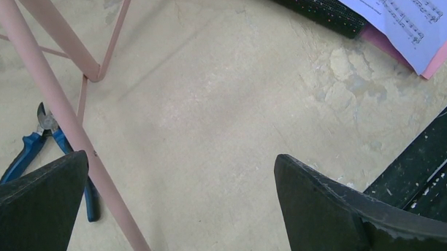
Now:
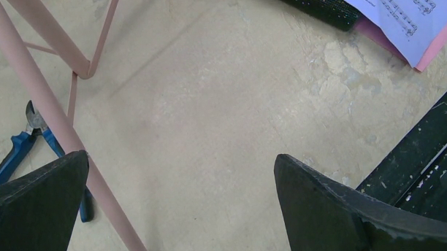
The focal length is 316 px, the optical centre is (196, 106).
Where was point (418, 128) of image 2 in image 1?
[425, 136]
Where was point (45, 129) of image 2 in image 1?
[55, 130]
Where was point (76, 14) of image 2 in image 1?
[87, 20]
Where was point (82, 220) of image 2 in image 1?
[89, 220]
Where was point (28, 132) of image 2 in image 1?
[39, 133]
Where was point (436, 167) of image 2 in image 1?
[442, 175]
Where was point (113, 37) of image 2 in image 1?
[123, 42]
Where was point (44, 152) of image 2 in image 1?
[54, 153]
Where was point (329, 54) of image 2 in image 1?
[334, 61]
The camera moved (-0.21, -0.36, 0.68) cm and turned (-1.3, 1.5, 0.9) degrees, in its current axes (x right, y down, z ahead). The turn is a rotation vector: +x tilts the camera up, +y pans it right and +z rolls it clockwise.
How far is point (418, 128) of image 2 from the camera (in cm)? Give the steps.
Same point in image 1: (425, 136)
Lens distortion: small
With the camera's turn undone = (425, 136) rotated by (1.3, -1.5, -0.9) degrees = (413, 125)
Shift in x = 413 - 418 = -5 px, too small to triangulate
Depth by eye ≈ 34.5 cm
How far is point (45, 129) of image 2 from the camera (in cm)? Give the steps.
Same point in image 1: (55, 130)
Lens distortion: small
With the camera's turn undone = (55, 130) rotated by (1.3, -1.5, -0.9) degrees = (46, 125)
Shift in y = 125 - 129 = -4 px, too small to triangulate
Depth by eye ≈ 34.9 cm
